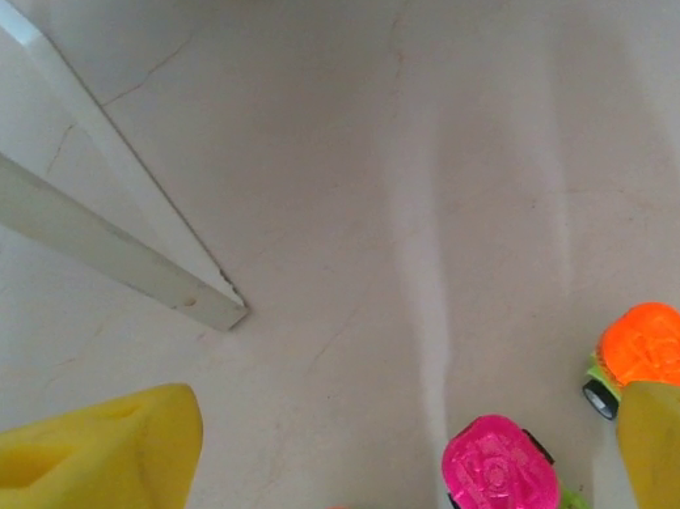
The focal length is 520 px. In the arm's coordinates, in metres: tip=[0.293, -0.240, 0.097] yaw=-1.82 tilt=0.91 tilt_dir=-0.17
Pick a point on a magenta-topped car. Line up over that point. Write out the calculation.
Magenta-topped car: at (501, 480)
Going straight down, the gripper lands at: (434, 437)
Gap right in the picture ≈ 0.018 m
Gap up in the picture ≈ -0.012 m
Picture right, in the arm's axes = (cos(yaw), sin(yaw)) = (cos(-1.82), sin(-1.82)) = (-0.247, -0.969)
Picture up, in the arm's axes = (-sin(yaw), cos(yaw)) = (0.969, -0.247)
Move = gap right × picture right + gap up × picture up = 0.018 × (-0.247, -0.969) + (-0.012) × (0.969, -0.247) = (-0.016, -0.014) m
Target = tip + move = (0.293, -0.240) + (-0.016, -0.014) = (0.277, -0.254) m
Distance to move = √((-0.016)² + (-0.014)²) = 0.021 m
Lined up to begin with (within 0.02 m)? 0.021 ≥ 0.02, so no
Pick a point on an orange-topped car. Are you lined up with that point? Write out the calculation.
Orange-topped car: at (653, 346)
Going straight down, the gripper lands at: (434, 437)
Gap right in the picture ≈ 0.060 m
Gap up in the picture ≈ 0.019 m
Picture right, in the arm's axes = (cos(yaw), sin(yaw)) = (cos(-1.82), sin(-1.82)) = (-0.247, -0.969)
Picture up, in the arm's axes = (-sin(yaw), cos(yaw)) = (0.969, -0.247)
Move = gap right × picture right + gap up × picture up = 0.060 × (-0.247, -0.969) + 0.019 × (0.969, -0.247) = (0.004, -0.063) m
Target = tip + move = (0.293, -0.240) + (0.004, -0.063) = (0.297, -0.303) m
Distance to move = √(0.004² + (-0.063)²) = 0.063 m
Lined up (within 0.02 m)? 0.063 ≥ 0.02, so no
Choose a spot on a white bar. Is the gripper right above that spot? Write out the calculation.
White bar: at (15, 198)
Going straight down, the gripper lands at: (434, 437)
Gap right in the picture ≈ -0.075 m
Gap up in the picture ≈ 0.038 m
Picture right, in the arm's axes = (cos(yaw), sin(yaw)) = (cos(-1.82), sin(-1.82)) = (-0.247, -0.969)
Picture up, in the arm's axes = (-sin(yaw), cos(yaw)) = (0.969, -0.247)
Move = gap right × picture right + gap up × picture up = -0.075 × (-0.247, -0.969) + 0.038 × (0.969, -0.247) = (0.055, 0.063) m
Target = tip + move = (0.293, -0.240) + (0.055, 0.063) = (0.348, -0.177) m
Distance to move = √(0.055² + 0.063²) = 0.084 m
Lined up (within 0.02 m)? 0.084 ≥ 0.02, so no
